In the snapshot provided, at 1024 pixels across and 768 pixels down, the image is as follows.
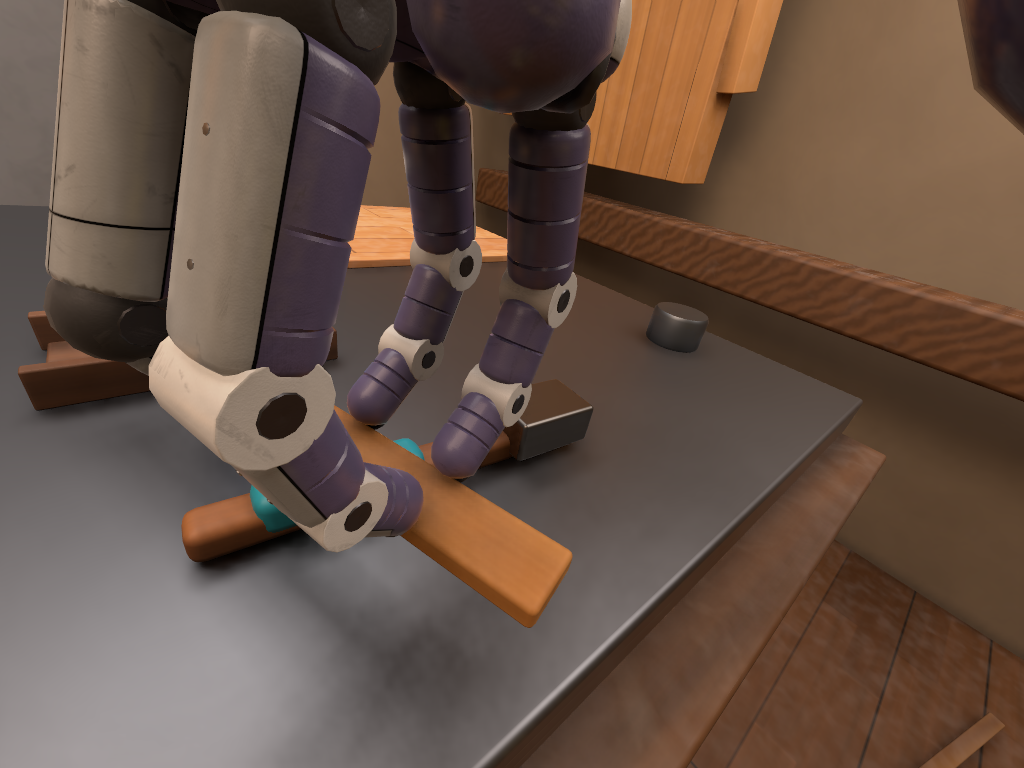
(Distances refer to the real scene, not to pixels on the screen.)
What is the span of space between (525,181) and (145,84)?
11.0 centimetres

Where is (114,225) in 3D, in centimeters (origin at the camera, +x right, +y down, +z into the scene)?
(-9.7, -3.9, 10.4)

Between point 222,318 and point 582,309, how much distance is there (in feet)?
2.32

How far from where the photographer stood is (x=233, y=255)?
0.08m

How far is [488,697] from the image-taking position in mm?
210

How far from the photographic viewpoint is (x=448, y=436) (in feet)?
0.64

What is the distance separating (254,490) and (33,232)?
742mm

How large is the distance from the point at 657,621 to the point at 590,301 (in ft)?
1.95

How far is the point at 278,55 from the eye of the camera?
68 millimetres

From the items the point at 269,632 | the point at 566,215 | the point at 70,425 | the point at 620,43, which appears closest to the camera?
the point at 620,43

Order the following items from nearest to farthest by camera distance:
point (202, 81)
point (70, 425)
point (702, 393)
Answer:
1. point (202, 81)
2. point (70, 425)
3. point (702, 393)

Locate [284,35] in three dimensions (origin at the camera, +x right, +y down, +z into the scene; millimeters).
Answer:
(-37, -56, 68)

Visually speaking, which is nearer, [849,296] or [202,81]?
[202,81]

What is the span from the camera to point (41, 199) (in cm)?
117.4

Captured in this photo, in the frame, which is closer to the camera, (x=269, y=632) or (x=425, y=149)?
(x=425, y=149)

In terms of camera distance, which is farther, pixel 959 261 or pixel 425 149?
pixel 959 261

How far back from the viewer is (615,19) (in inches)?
2.03

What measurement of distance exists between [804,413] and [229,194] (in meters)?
0.64

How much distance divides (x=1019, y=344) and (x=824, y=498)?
77.4 cm

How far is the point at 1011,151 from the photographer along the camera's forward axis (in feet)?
3.29

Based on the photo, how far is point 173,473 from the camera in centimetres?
29.6

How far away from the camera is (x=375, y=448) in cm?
21.4

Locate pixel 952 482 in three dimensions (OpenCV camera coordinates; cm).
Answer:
(125.5, 28.1, 120.3)
